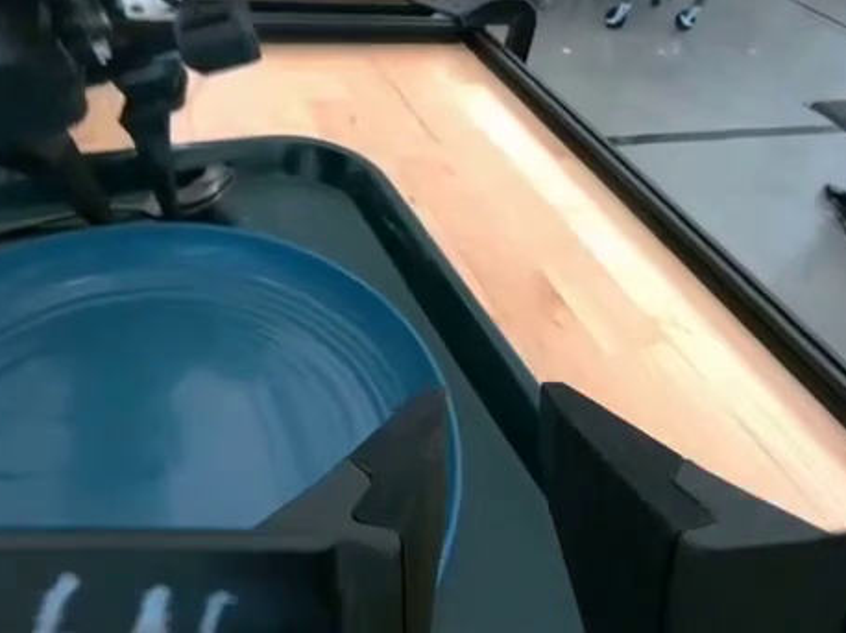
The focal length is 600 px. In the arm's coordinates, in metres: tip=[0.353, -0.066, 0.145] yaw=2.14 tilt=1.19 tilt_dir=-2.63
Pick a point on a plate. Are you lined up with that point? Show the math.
Plate: pixel (132, 377)
Spot straight below the gripper: below the image
Gap right in the image ~ -0.125 m
Gap up in the image ~ 0.102 m
Image right, in the arm's axes = (cos(yaw), sin(yaw)) = (cos(2.14), sin(2.14)) = (-0.539, 0.842)
Image up, in the arm's axes = (-sin(yaw), cos(yaw)) = (-0.842, -0.539)
Move = gap right * image right + gap up * image up = -0.125 * (-0.539, 0.842) + 0.102 * (-0.842, -0.539) = (-0.019, -0.160) m
New position = tip + move = (0.353, -0.066) + (-0.019, -0.160) = (0.334, -0.226) m
Length of the move = sqrt((-0.019)**2 + (-0.160)**2) = 0.161 m
Lined up (within 0.02 m)? 0.161 >= 0.02, so no
